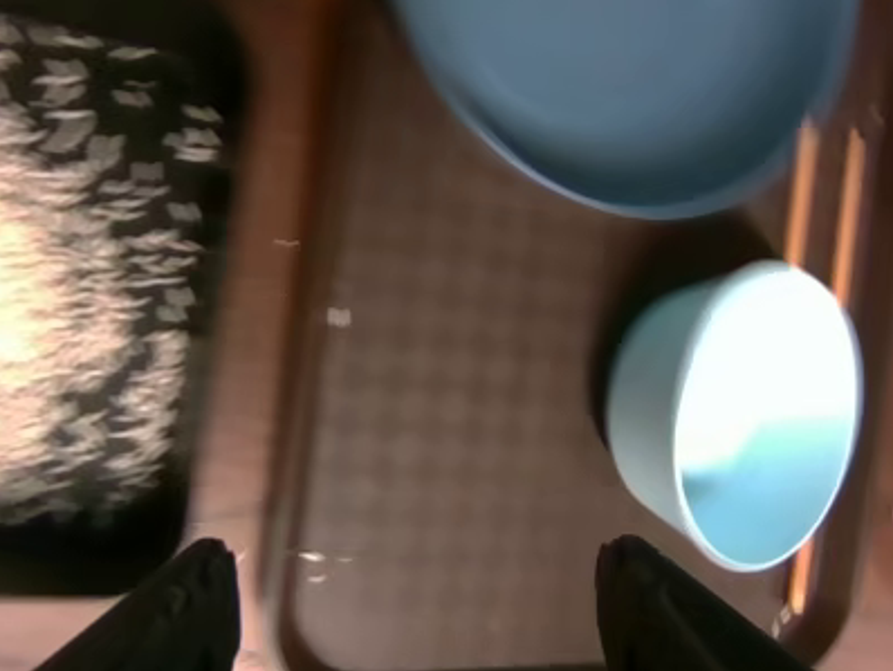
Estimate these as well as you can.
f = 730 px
Lateral offset direction of the blue plate at pixel (633, 34) relative to the TCP: left or right? Tell me briefly.
Answer: Hmm, right.
If we only count the gripper's forward direction, how far is the blue plate at pixel (633, 34) from the fingertips? No need to be exact. Tell me briefly.
Answer: 10 inches along the approach axis.
What is the projected distance from the fingertips to the bowl at pixel (737, 382) along the approach direction? No need to be exact. Tell me briefly.
Answer: 8 inches in the pointing direction.
